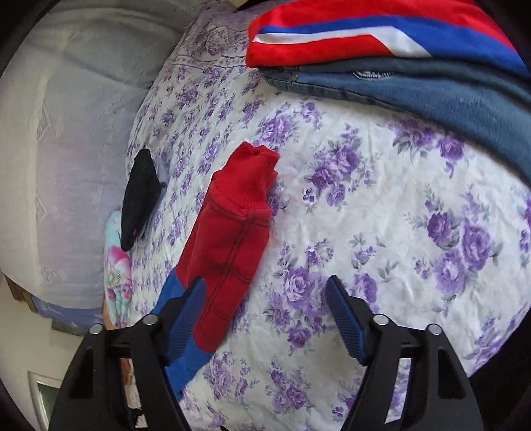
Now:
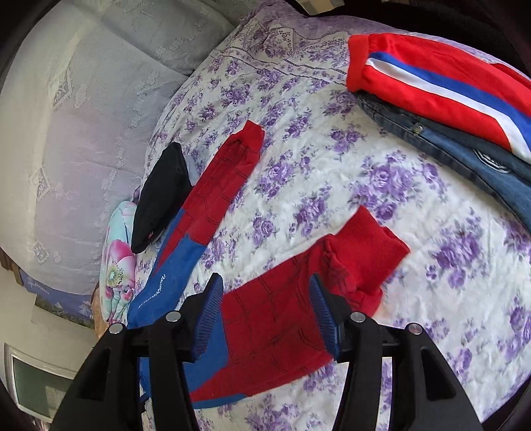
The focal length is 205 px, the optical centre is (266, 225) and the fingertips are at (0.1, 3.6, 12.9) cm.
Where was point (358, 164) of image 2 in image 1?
[256, 125]
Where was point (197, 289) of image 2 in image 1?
[167, 266]
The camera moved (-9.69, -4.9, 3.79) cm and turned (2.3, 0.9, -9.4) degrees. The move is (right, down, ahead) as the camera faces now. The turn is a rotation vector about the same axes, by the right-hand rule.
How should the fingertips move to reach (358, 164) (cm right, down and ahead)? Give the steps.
In image 1: (256, 125)
Lens distortion: too large to triangulate
Estimated depth ≈ 20.1 cm
Right of the camera ≈ 10.0 cm
Down from the camera ≈ -6.8 cm
Offset = (right, down, depth) - fingertips = (10.0, -6.8, 20.1) - (0.1, 3.6, 12.9) = (9.9, -10.4, 7.2) cm
Between the fingers? no
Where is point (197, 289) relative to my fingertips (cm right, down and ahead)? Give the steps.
In image 1: (167, 266)
Lens distortion: too large to triangulate
Estimated depth ≈ 32.5 cm
Right of the camera ≈ -11.9 cm
Down from the camera ≈ 10.9 cm
Offset = (right, down, depth) - fingertips = (-11.9, 10.9, 32.5) - (0.1, 3.6, 12.9) = (-12.0, 7.3, 19.6) cm
Between the fingers? no
